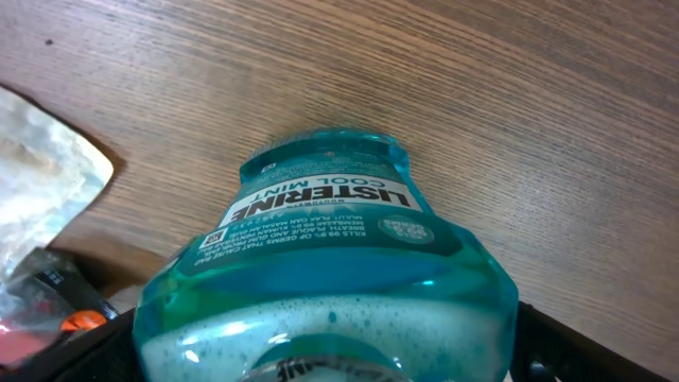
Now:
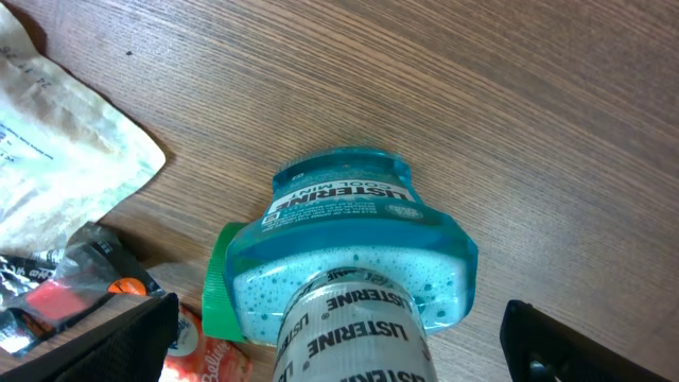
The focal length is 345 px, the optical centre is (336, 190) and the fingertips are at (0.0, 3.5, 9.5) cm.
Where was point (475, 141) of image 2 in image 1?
[480, 113]
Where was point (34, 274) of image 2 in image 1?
out of view
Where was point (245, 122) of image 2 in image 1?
[203, 115]
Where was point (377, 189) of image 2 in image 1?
[367, 188]
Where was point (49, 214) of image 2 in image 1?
out of view
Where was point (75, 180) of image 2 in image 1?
[9, 203]
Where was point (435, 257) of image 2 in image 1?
[454, 313]
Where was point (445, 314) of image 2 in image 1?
out of view
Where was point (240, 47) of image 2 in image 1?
[184, 23]
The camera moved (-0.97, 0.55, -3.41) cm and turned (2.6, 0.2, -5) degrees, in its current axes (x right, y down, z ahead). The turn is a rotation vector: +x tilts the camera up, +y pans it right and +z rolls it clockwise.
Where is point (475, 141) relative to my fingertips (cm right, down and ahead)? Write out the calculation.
In image 1: (480, 113)
Lens distortion: small
With the camera's turn undone = (480, 113) rotated by (-2.6, -0.2, 5) degrees = (483, 142)
Disparity in x = 483 − 475 = 8 px, too small to triangulate
Depth by eye ≈ 21.5 cm
Right of the camera = (x − centre x) × depth / focal length = (475 − 336) × 21.5 / 345 = 8.7 cm
Down from the camera = (y − centre y) × depth / focal length = (141 − 190) × 21.5 / 345 = -3.1 cm
Offset = (right, down, depth) − fingertips = (8.7, -3.1, 21.5) − (0.0, 3.5, 9.5) = (8.7, -6.6, 12.0) cm
Is that point where the fingertips would close? no
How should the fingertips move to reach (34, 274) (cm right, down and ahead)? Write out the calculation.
In image 1: out of view, so can't triangulate
Depth by eye ≈ 22.0 cm
Right of the camera ≈ -19.5 cm
Down from the camera ≈ 5.4 cm
Offset = (right, down, depth) − fingertips = (-19.5, 5.4, 22.0) − (0.0, 3.5, 9.5) = (-19.5, 1.9, 12.5) cm
Is that point where the fingertips would close? no
